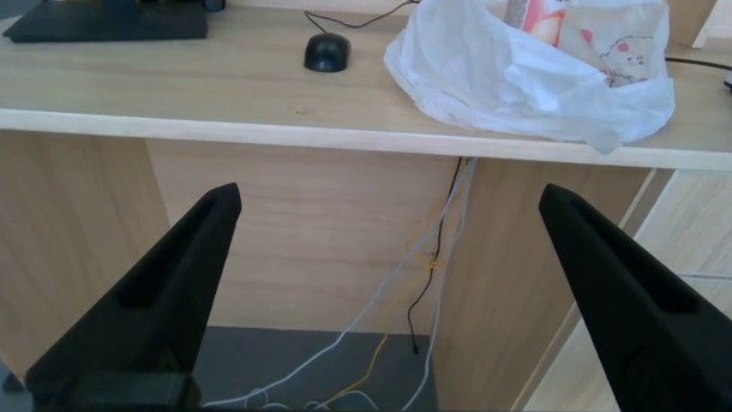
What distance separates the point at x=576, y=249 from the camera? (in millimeters) Reply in plain English.
Looks like 110 mm.

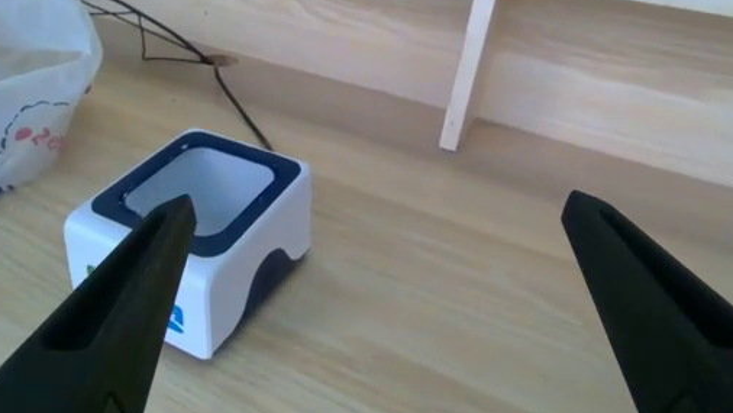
What distance separates the point at x=6, y=57 from the camera? (in millimeters) Reply in plain English.
Looks like 365 mm.

